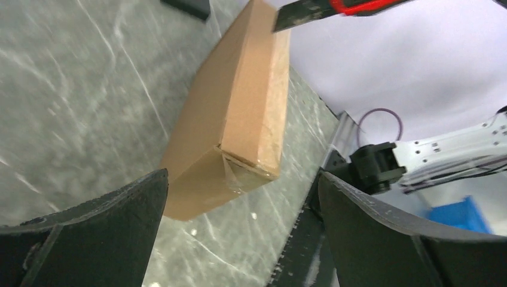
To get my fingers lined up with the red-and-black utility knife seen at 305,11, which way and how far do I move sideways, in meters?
Right by 0.043 meters.
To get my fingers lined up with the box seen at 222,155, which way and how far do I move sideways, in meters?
Left by 0.018 meters.
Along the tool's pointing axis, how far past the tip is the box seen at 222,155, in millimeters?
40 millimeters.
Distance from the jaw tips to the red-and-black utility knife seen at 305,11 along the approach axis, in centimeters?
11.0 centimeters.
